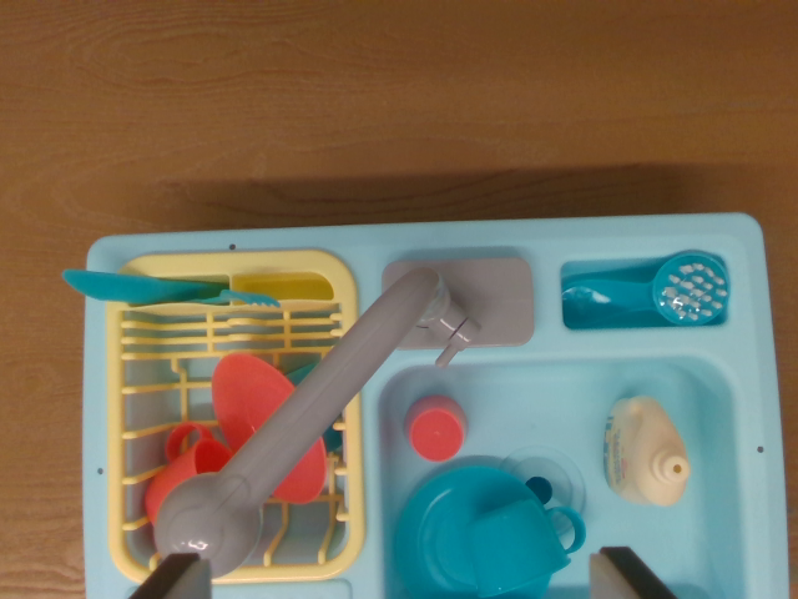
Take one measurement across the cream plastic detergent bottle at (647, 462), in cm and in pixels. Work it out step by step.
True span ≈ 6.1 cm
Opposite edges: (647, 397), (647, 504)
Apparent span = 504 − 397 = 107 px
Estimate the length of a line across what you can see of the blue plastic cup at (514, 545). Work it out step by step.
True span ≈ 7.3 cm
Opposite edges: (474, 561), (583, 520)
Apparent span = √((583 − 474)² + (561 − 520)²) = 116 px
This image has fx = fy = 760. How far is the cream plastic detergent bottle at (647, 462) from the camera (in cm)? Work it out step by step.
Distance from the camera = focal length × true span ÷ apparent span = 760 × 6.1 ÷ 107 = 43.3 cm
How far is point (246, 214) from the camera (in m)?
0.539
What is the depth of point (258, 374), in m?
0.432
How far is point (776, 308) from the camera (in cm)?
52.6
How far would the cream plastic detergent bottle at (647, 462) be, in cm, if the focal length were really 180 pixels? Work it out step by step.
Distance from the camera = focal length × true span ÷ apparent span = 180 × 6.1 ÷ 107 = 10.3 cm
